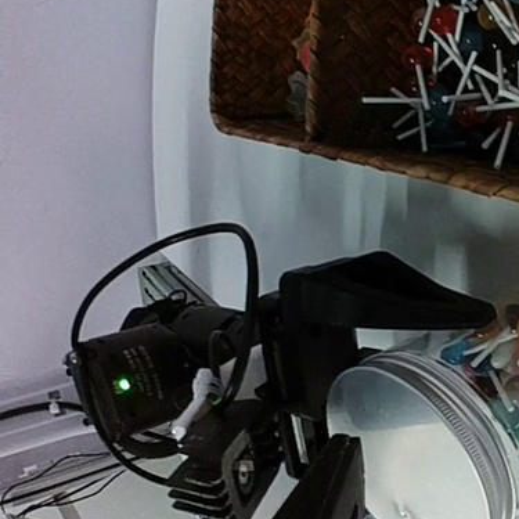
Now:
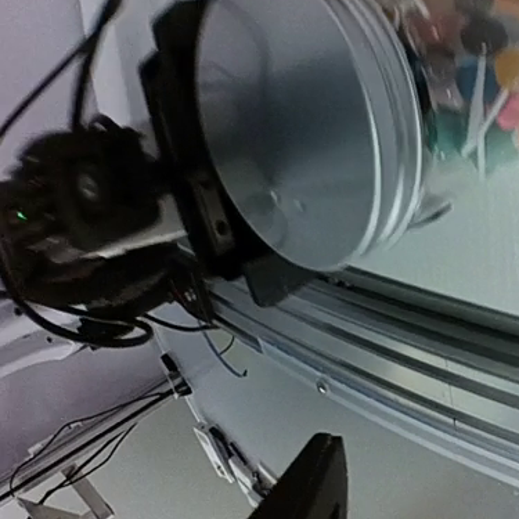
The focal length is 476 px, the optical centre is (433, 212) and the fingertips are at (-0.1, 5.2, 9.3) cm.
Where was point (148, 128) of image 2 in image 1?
[261, 356]
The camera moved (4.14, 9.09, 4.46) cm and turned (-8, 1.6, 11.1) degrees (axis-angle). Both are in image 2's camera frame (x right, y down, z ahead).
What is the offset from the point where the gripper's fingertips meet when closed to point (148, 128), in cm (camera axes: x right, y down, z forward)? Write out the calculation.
Same point in image 1: (261, 356)
Lens distortion: too large to triangulate
Depth by eye ~ 17.2 cm
Right of the camera ~ -11.8 cm
Down from the camera ~ -3.5 cm
From the fingertips = (right, down, depth) - fingertips = (-11.8, -3.5, 17.2) - (-0.1, 5.2, 9.3) = (-11.7, -8.7, 7.9) cm
Between the fingers? no
